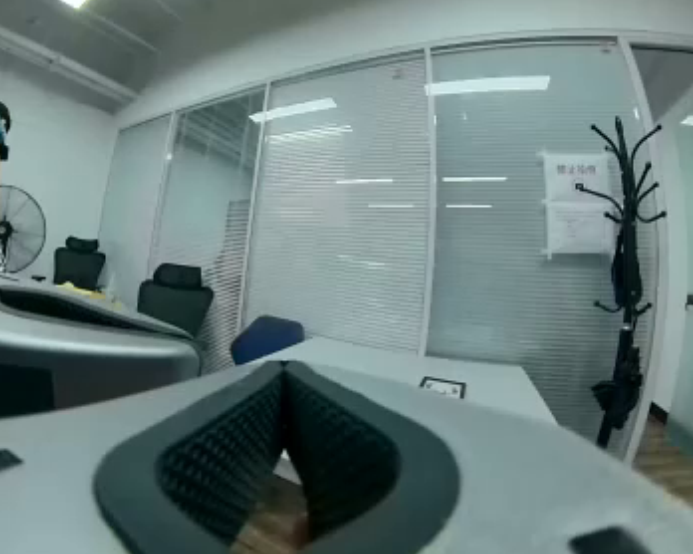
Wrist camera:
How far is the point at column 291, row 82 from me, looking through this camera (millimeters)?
Approximately 1740 mm.

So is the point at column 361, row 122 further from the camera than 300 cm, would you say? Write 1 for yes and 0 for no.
0

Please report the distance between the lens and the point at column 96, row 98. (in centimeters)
Its depth is about 235.1 cm.

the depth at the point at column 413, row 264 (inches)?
The depth is 58.9 in.

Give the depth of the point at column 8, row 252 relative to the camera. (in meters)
Approximately 1.578 m.

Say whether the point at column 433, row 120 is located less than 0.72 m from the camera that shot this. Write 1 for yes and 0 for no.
0

